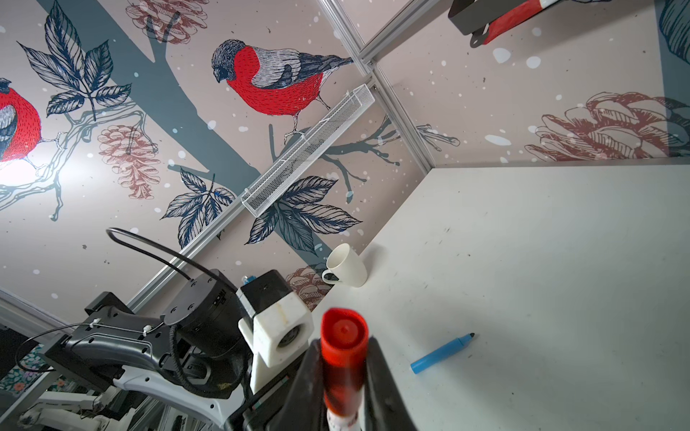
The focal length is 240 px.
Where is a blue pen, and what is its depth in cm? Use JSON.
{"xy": [442, 353], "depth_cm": 40.5}
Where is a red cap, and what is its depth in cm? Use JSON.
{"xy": [343, 355], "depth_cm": 6.9}
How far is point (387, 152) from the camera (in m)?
0.851
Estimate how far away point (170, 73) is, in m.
0.586
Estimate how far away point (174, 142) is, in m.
0.609
